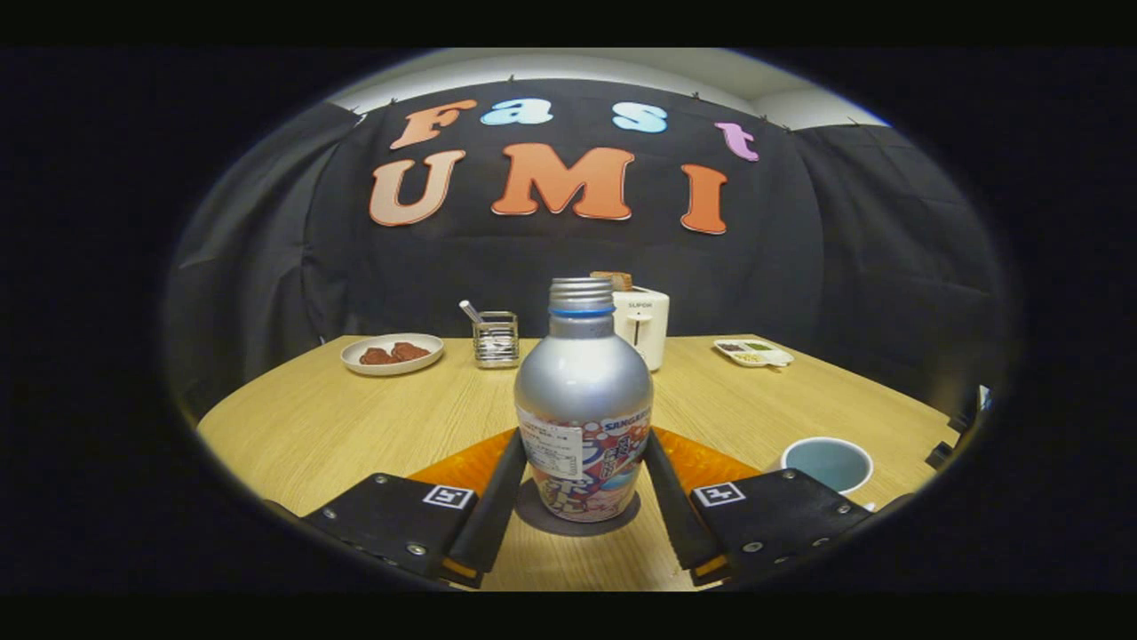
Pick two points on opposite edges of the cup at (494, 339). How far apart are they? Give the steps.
True span ≈ 7.7 cm
Opposite edges: (474, 340), (518, 338)
Apparent span = √((518 - 474)² + (340 - 338)²) = 44 px
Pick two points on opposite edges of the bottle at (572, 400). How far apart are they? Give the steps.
True span ≈ 5.7 cm
Opposite edges: (515, 400), (652, 400)
Apparent span = 652 - 515 = 137 px
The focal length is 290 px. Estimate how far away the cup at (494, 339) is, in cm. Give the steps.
Distance from the camera = focal length · true span / apparent span = 290 · 7.7 / 44 = 50.8 cm
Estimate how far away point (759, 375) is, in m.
0.45
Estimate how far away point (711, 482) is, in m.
0.08
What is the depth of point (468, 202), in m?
0.67
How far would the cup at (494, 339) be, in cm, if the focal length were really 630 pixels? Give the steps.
Distance from the camera = focal length · true span / apparent span = 630 · 7.7 / 44 = 110.2 cm
